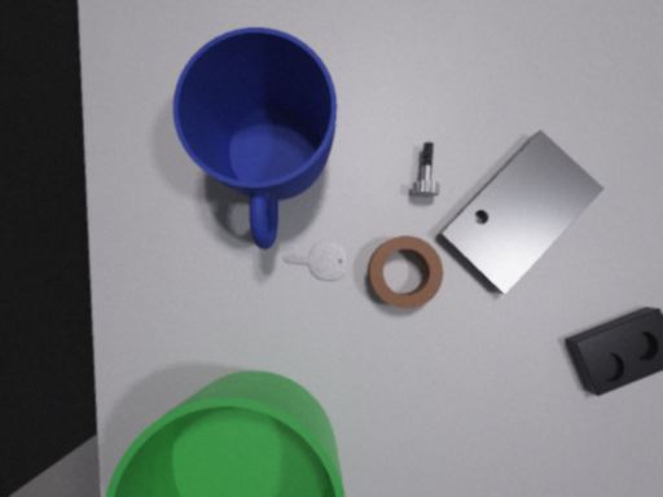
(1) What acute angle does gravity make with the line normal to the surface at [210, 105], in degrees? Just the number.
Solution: 85
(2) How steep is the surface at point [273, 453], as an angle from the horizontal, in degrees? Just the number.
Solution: 0
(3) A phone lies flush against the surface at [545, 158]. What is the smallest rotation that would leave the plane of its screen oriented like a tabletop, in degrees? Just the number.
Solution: 0
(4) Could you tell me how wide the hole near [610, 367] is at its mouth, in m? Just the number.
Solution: 0.02
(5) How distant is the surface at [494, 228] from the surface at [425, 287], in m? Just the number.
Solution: 0.07
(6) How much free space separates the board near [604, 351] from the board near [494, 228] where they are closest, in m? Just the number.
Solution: 0.06
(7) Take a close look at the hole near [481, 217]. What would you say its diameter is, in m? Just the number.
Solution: 0.01
